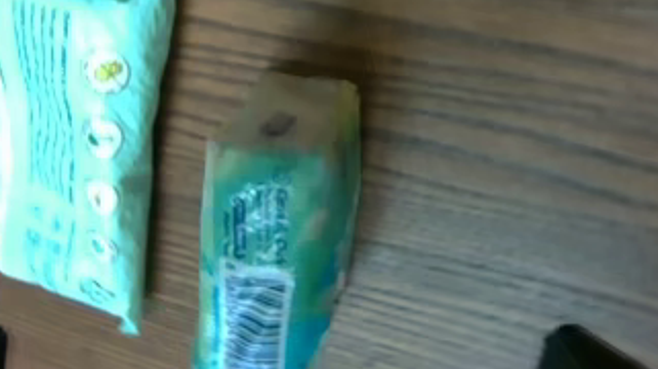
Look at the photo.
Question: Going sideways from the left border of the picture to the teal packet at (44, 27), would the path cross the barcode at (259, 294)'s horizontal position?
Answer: no

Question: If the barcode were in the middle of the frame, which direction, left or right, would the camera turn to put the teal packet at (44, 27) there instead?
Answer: left

